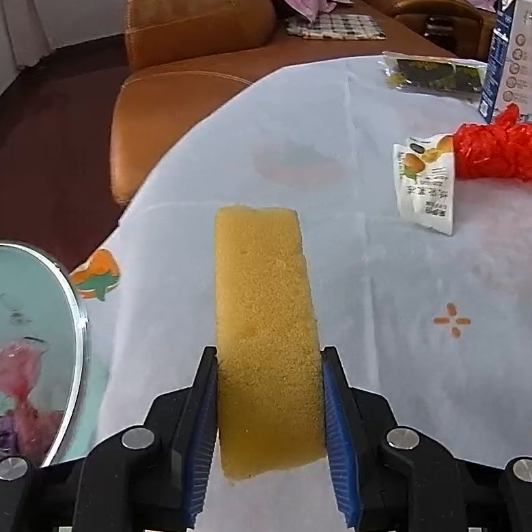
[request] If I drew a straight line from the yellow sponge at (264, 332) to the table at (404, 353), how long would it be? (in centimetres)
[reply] 9.9
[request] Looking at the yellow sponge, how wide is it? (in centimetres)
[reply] 2.9
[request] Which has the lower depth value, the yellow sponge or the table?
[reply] yellow sponge
